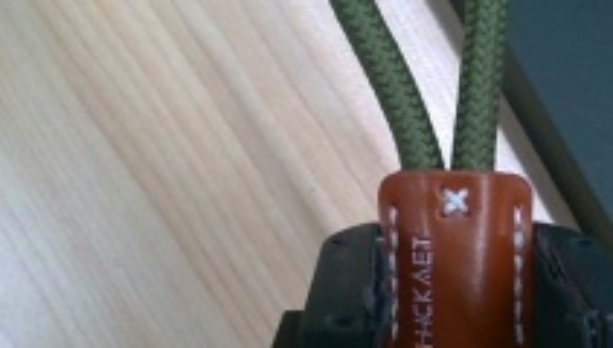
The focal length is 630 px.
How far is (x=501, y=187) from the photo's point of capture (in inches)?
3.14

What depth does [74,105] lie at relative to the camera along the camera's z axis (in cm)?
23.8

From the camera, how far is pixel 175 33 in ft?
0.780

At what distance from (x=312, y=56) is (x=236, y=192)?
0.055 meters

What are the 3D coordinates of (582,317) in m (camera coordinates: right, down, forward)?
(0.031, 0.016, 0.067)

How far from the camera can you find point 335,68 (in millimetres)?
230

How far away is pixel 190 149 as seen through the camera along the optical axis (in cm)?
23.1

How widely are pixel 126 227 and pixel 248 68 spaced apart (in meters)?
0.070

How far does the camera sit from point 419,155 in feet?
0.286

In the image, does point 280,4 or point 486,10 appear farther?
point 280,4

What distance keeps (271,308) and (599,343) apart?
0.164 meters

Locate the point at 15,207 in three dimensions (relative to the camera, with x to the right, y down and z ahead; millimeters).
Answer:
(-98, 12, 235)

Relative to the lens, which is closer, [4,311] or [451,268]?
[451,268]

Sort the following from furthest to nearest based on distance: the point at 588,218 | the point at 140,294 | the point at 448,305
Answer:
the point at 140,294 → the point at 588,218 → the point at 448,305

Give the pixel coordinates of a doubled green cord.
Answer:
(480,27)

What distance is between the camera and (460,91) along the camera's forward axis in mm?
87

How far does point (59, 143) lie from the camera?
236 millimetres

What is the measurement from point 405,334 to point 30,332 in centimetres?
18.4
